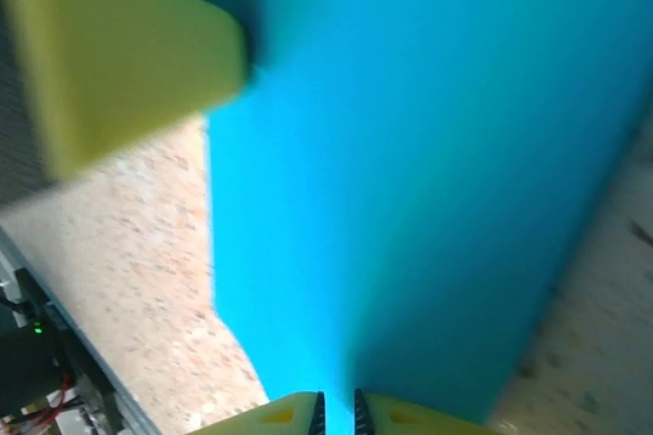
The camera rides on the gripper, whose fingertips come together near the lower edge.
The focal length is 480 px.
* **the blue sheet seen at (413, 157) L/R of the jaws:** right
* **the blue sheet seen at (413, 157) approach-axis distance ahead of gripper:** 0.7cm
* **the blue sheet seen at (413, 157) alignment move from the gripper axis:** 1.2cm to the right; 5.0cm up
